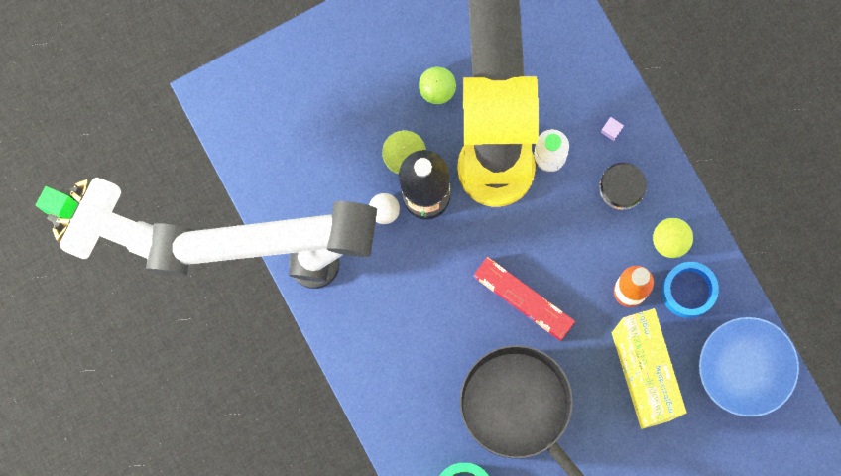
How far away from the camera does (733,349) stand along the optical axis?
3.604 metres

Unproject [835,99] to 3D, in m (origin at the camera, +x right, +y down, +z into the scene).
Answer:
(0.939, -0.313, 4.462)

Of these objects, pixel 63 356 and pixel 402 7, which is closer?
pixel 402 7

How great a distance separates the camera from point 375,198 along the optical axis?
3618 mm

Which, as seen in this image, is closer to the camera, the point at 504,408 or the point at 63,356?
the point at 504,408

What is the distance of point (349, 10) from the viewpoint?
3716mm

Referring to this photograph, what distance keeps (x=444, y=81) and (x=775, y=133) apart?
1.120 meters

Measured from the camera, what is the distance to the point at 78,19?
453.0 centimetres

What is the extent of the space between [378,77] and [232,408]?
3.387 feet

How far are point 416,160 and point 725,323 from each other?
25.51 inches

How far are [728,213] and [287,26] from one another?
4.047 feet

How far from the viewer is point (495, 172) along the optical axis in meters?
3.467

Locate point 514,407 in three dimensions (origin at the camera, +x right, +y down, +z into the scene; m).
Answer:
(0.171, 0.309, 3.600)

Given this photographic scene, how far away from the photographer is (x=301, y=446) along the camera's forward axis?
14.369 ft

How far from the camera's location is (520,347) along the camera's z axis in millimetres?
3509

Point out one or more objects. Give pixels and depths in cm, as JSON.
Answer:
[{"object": "bottle", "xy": [551, 150], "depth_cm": 353.5}]

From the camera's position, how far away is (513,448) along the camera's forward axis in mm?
3589
